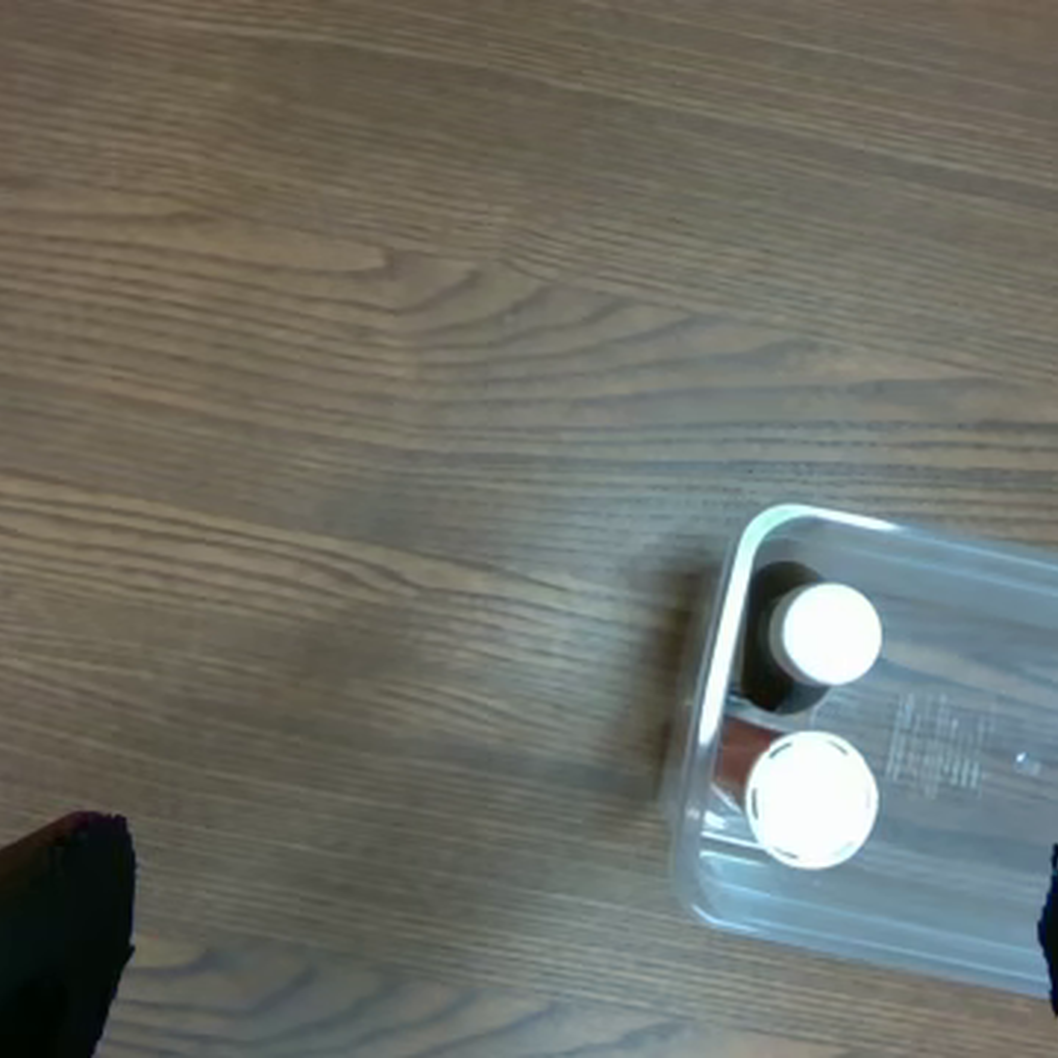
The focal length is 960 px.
Prompt: How wide do my fingers need to spread to hold the white cap at (812, 797)? I need it in centimeters.
Response: 3.5

Prompt: please estimate depth for the white cap at (812, 797)
I need it in centimeters.
Response: 24.3

